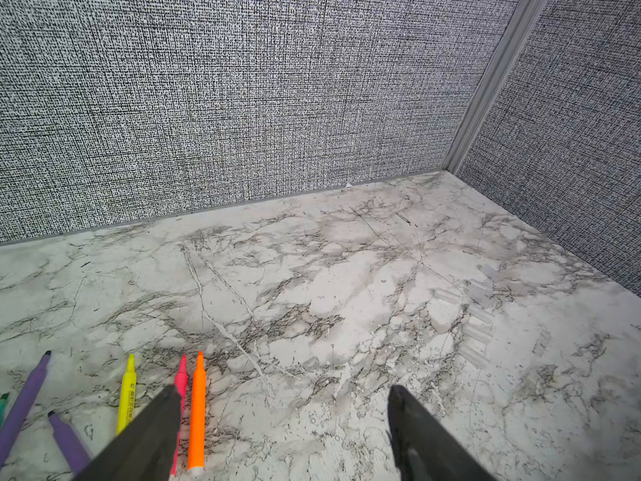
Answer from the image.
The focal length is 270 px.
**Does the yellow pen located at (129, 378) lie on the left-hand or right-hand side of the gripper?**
Left

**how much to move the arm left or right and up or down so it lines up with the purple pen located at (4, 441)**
Left 27.8 cm, down 19.7 cm

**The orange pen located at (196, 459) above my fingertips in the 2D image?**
No

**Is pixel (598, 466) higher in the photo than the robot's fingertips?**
No

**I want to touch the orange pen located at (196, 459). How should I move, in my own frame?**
Left 8.5 cm, down 21.4 cm, forward 8.7 cm

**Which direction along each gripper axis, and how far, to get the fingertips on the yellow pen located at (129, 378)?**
Left 17.9 cm, down 18.6 cm, forward 15.4 cm

